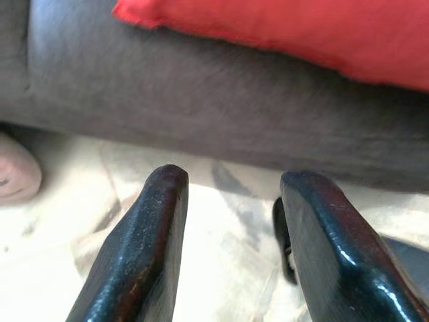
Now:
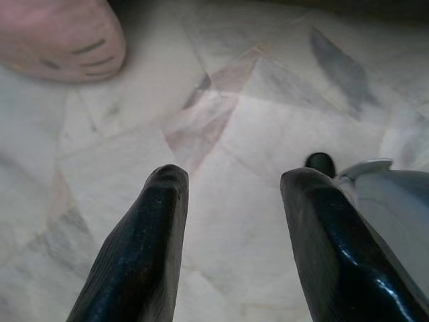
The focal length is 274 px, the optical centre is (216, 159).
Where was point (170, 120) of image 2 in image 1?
[81, 243]
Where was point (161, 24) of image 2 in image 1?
[81, 149]
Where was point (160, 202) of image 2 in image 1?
on the gripper
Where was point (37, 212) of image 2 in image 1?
out of view
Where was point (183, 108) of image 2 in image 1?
[94, 231]
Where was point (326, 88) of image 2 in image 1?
[226, 217]
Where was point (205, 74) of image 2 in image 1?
[116, 199]
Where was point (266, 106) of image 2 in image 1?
hidden
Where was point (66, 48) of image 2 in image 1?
out of view
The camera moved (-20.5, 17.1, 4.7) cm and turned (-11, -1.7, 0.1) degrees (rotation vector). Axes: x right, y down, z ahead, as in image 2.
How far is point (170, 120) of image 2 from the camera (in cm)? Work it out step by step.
Same point in image 1: (81, 243)
Lens distortion: small
Corrected for the turn = (81, 243) rotated by (11, 1.7, -0.1) degrees = (96, 187)
Disparity in x = 96 - 170 = -74 px
Pixels from centre = 96 - 216 = -120 px
Depth = (focal length * move right - pixels from centre * move ahead) / disparity = (274 * (-20.5) - (-120) * 4.7) / (-74) = (-5617 - (-564)) / (-74) = -5053 / (-74) = 68.3 cm
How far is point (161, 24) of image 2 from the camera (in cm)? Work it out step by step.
Same point in image 1: (81, 149)
Lens distortion: small
Corrected for the turn = (81, 149) rotated by (11, 1.7, -0.1) degrees = (88, 96)
Disparity in x = 88 - 161 = -73 px
Pixels from centre = 88 - 216 = -128 px
Depth = (focal length * move right - pixels from centre * move ahead) / disparity = (274 * (-20.5) - (-128) * 4.7) / (-73) = (-5617 - (-601.6)) / (-73) = -5015.4 / (-73) = 68.7 cm
